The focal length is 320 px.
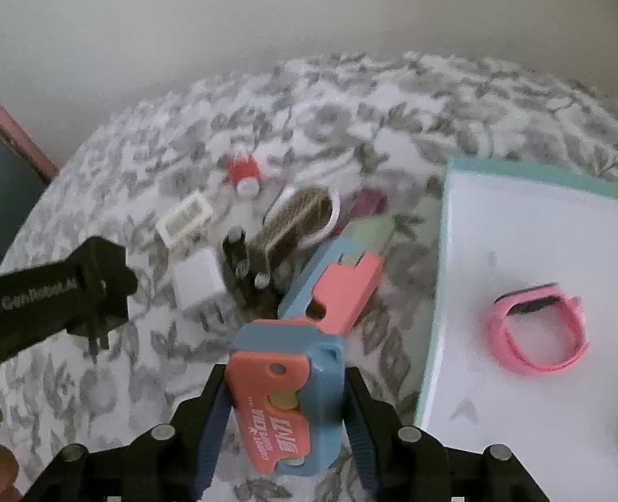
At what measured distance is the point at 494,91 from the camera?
0.282 m

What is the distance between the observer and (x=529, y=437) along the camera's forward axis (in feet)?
0.385

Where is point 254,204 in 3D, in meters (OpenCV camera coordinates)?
(-0.048, -0.041, 0.276)

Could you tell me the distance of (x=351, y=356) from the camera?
17.9cm

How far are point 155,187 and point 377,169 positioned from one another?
262 millimetres

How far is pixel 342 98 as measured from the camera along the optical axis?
1.112ft

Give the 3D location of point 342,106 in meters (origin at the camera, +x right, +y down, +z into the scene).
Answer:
(0.040, -0.162, 0.326)

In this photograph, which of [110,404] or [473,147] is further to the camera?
[473,147]

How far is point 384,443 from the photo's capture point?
0.234 ft

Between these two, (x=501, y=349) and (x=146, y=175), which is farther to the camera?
(x=146, y=175)

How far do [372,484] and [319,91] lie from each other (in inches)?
15.70

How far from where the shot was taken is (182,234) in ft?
0.825

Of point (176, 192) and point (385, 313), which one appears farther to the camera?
point (176, 192)

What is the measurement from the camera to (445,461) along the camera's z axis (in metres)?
0.060

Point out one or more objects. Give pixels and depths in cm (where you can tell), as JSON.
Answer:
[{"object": "red can", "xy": [243, 174], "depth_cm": 27.7}, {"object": "pink-and-blue carrot knife toy", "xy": [277, 412], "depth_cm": 9.9}, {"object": "pink watch band", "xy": [538, 335]}, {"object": "black toy car", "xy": [243, 268], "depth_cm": 20.0}, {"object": "brown toy bus", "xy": [297, 222], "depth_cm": 19.9}, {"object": "white charger", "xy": [197, 284], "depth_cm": 21.1}]

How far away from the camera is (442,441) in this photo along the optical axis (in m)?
0.133

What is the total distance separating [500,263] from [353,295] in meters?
0.101

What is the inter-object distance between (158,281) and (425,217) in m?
0.230
